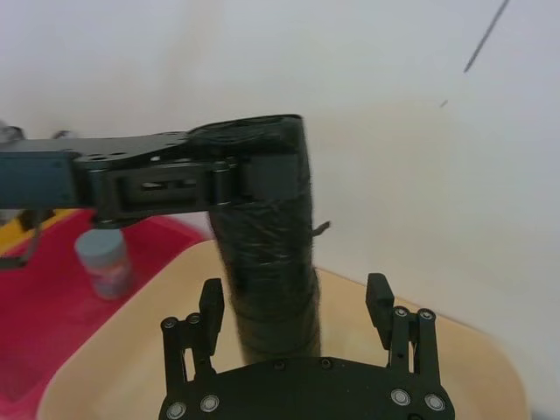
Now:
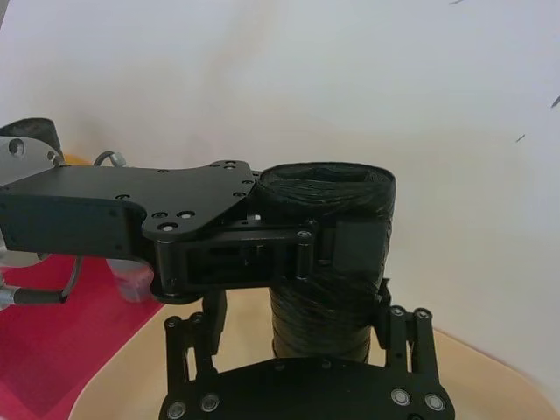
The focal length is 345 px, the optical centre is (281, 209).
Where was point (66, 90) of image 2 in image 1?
[34, 101]
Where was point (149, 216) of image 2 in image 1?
[83, 156]
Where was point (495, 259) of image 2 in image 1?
[440, 221]
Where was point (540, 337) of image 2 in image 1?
[488, 292]
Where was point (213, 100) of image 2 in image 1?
[173, 96]
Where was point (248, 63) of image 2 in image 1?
[201, 57]
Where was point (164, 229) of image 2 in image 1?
[94, 160]
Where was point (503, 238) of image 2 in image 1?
[444, 199]
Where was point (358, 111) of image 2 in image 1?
[303, 93]
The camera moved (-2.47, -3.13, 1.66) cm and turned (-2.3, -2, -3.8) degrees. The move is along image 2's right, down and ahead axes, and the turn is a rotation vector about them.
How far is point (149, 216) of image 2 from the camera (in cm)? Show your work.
In image 1: (83, 156)
Lens distortion: small
Without the rotation = (83, 156) rotated by (2.3, 2, 3.8) degrees = (102, 130)
Parallax in y = 130 - 216 = -86 px
Pixels from centre = 130 - 209 = -79 px
Depth = (focal length · move down - pixels from centre · move ahead) / parallax = (345 · (-3.13) - (-79) · 1.66) / (-86) = (-1079.85 - (-131.14)) / (-86) = -948.71 / (-86) = 11.0 cm
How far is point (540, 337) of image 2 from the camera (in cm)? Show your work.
In image 1: (488, 292)
Lens distortion: small
Without the rotation = (488, 292) rotated by (2.3, 2, 3.8) degrees = (497, 293)
Parallax in y = 293 - 337 = -44 px
Pixels from centre = 293 - 209 = 84 px
Depth = (focal length · move down - pixels from centre · move ahead) / parallax = (345 · (-3.13) - 84 · 1.66) / (-44) = (-1079.85 - 139.44) / (-44) = -1219.29 / (-44) = 27.7 cm
